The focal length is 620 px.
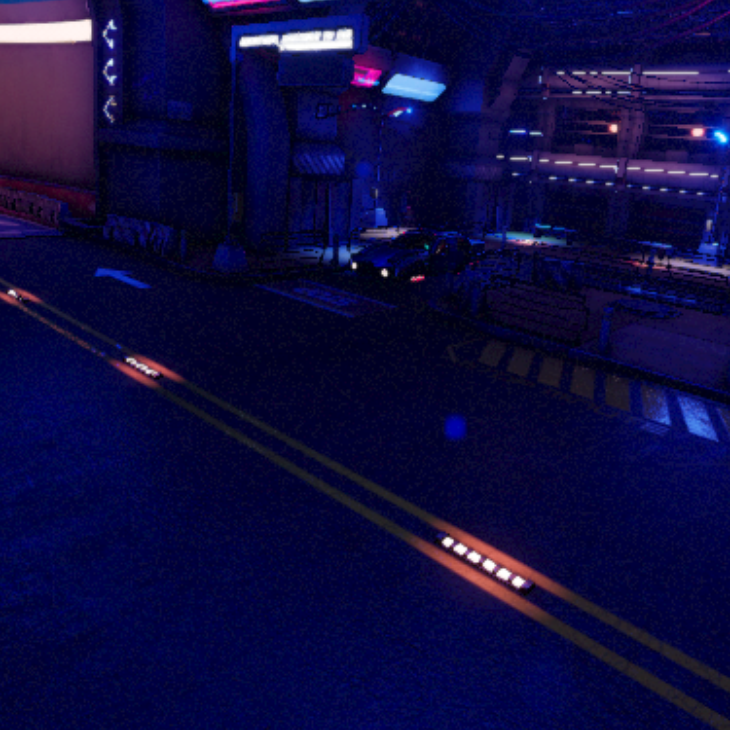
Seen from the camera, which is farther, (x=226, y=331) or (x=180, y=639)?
(x=226, y=331)

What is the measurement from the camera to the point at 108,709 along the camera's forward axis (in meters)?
5.32

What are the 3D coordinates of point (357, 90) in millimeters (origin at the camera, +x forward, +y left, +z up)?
(29161, 360, 13593)

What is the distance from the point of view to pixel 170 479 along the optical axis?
27.6ft

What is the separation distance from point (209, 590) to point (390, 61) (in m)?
28.0

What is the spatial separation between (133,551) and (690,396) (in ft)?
34.7

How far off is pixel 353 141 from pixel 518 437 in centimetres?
2355

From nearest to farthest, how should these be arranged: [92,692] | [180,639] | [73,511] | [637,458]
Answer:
[92,692] → [180,639] → [73,511] → [637,458]

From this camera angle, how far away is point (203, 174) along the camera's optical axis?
23252mm

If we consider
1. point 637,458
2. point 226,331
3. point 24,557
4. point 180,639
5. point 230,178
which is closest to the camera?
point 180,639

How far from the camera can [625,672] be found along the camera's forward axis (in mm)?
5847

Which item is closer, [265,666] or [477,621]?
[265,666]

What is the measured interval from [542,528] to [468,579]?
145 centimetres

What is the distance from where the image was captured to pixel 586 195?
3311 cm

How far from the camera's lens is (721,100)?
2684 centimetres

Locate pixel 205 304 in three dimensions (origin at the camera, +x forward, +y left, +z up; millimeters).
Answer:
(16406, 4103, 1675)

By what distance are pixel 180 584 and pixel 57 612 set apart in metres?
1.06

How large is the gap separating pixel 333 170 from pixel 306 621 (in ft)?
72.0

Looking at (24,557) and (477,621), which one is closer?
(477,621)

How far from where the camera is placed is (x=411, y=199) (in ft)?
110

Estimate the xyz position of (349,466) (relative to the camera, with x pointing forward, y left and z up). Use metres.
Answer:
(9.00, 0.19, -1.34)

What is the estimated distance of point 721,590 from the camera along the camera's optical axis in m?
6.93

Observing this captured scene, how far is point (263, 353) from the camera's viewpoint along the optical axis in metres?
13.2
